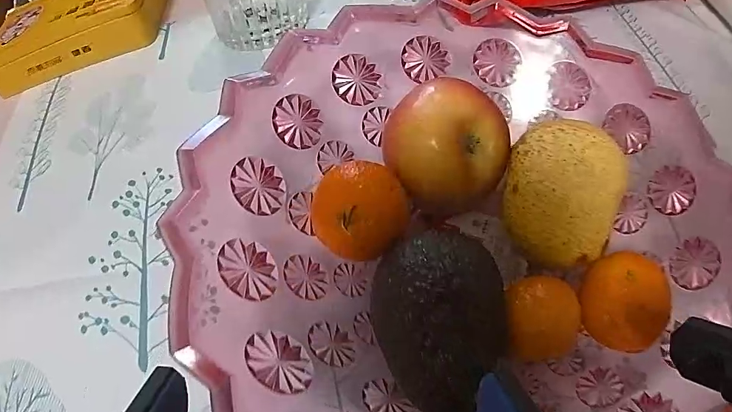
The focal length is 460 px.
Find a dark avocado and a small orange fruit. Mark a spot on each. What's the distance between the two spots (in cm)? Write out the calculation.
Dark avocado: at (438, 310), depth ≈ 16.1 cm
Small orange fruit: at (360, 213), depth ≈ 19.2 cm
Gap in the image plane ≈ 4.6 cm
Depth gap = 19.2 − 16.1 = 3.1 cm
Straight-line distance = √(gap in the image plane² + depth gap²) = √(4.6² + 3.1²) = 5.5 cm
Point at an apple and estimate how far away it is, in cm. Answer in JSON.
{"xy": [446, 140], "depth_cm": 19.2}
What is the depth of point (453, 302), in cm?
16.2
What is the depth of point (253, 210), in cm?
20.6
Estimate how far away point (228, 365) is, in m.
0.157
